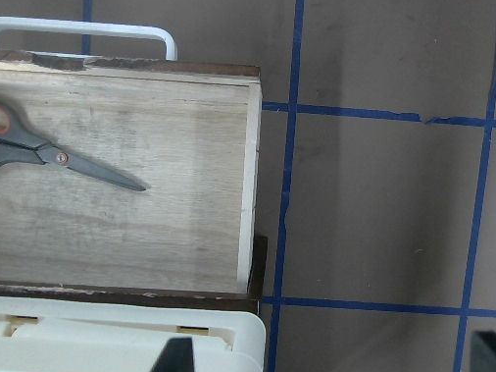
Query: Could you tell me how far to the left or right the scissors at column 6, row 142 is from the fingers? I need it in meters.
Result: 0.276 meters left to line up with the scissors at column 6, row 142.
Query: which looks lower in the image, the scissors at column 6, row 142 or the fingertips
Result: In the image, the fingertips appear lower than the scissors at column 6, row 142.
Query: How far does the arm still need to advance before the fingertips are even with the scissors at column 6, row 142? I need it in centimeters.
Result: Still 25.6 centimeters.
